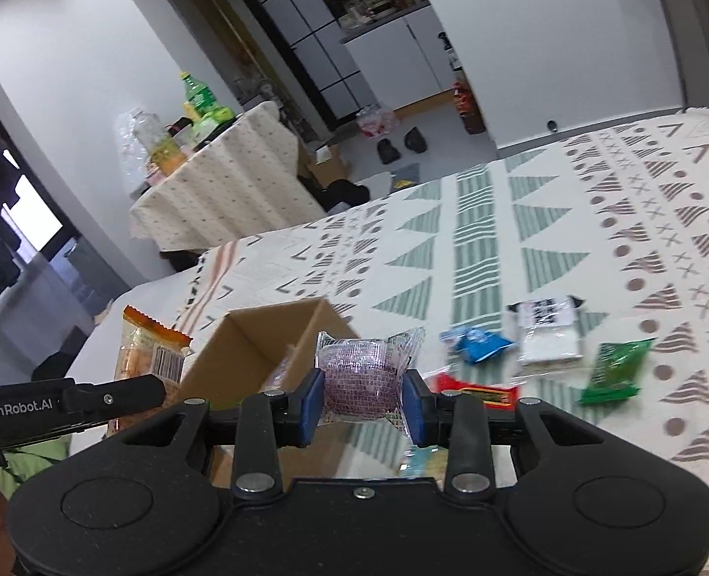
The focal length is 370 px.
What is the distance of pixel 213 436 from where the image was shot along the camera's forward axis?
0.085 m

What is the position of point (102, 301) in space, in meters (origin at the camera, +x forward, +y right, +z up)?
(2.278, -1.891, -0.100)

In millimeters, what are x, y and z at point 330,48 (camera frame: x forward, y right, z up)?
(2720, -221, 2091)

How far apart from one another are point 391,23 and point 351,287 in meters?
2.408

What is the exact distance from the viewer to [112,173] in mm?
1506

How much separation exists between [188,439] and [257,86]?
3.397 metres

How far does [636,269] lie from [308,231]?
579mm

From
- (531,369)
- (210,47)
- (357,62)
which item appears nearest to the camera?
(531,369)

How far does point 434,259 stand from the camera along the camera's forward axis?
0.449 metres

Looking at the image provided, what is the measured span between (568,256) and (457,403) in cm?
31.2

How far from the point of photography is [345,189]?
5.595ft

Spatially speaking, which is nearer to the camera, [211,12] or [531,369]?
[531,369]

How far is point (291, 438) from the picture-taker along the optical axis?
0.299 feet

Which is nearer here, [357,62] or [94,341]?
[94,341]

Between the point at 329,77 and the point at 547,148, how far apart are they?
9.936 feet

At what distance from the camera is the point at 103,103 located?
141.8 centimetres

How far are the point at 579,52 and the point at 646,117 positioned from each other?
0.386 meters

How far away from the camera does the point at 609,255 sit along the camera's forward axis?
295mm

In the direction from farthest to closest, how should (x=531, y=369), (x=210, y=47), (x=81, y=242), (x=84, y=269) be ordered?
(x=210, y=47)
(x=84, y=269)
(x=81, y=242)
(x=531, y=369)

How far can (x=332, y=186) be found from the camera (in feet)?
5.745

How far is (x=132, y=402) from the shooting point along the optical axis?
146mm

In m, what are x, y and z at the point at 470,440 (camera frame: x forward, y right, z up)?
(0.070, 0.024, -0.032)
